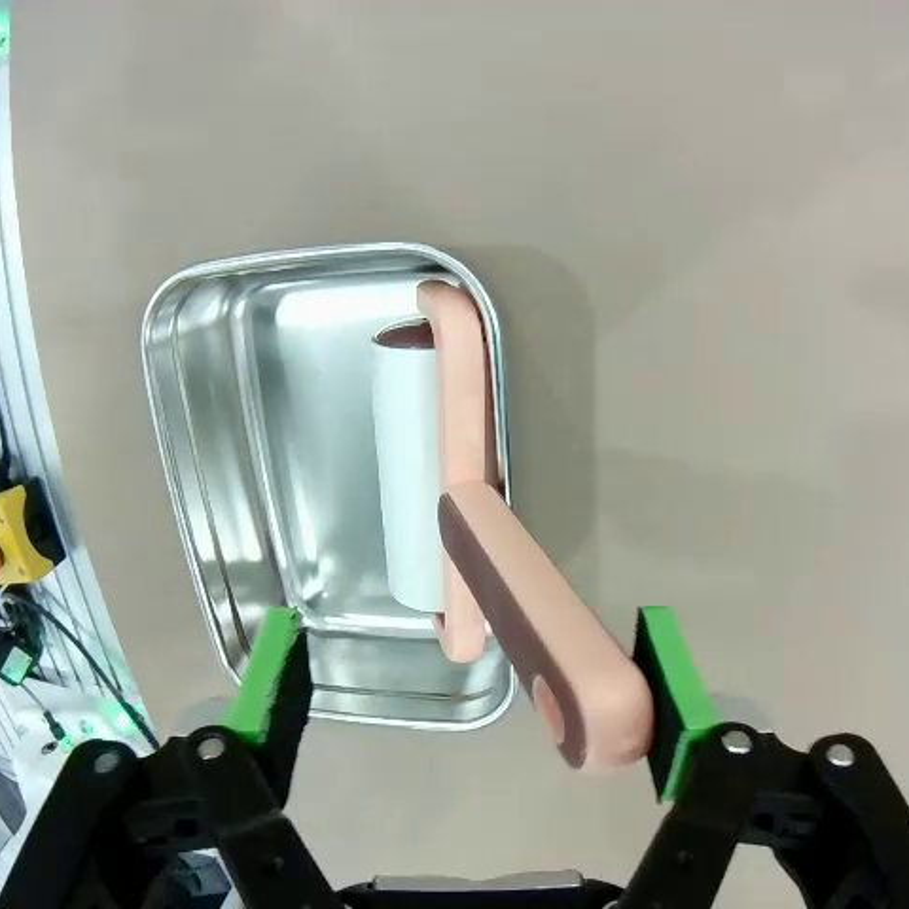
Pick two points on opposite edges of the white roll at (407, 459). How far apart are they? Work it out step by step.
Actual size ≈ 10.5 cm
Endpoints: (404, 323), (411, 609)
Size in pixels = √((411 - 404)² + (609 - 323)²) = 286 px
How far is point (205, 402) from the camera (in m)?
0.257
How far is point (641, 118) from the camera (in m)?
0.220
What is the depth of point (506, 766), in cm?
33.8
